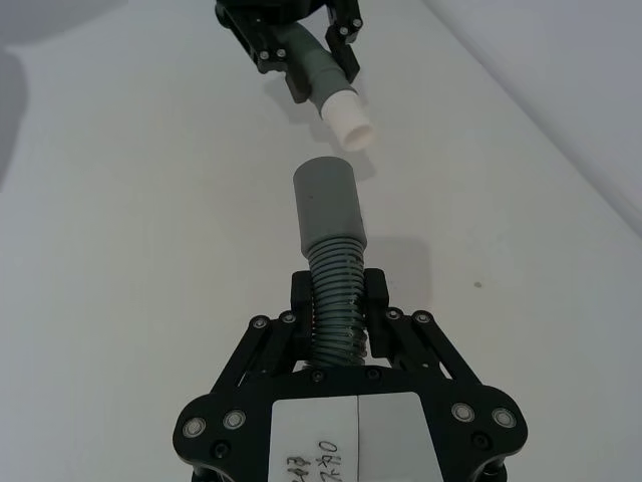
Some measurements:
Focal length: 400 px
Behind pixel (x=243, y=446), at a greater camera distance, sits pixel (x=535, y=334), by 6.8 inches.
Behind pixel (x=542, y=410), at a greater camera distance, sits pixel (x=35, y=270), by 3.8 inches.
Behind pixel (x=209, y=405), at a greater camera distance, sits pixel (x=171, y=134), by 11.7 inches.
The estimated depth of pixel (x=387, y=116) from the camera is 15.8 inches.
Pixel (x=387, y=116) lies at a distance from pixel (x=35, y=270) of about 14.1 inches.
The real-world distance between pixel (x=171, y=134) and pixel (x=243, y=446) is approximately 14.8 inches.
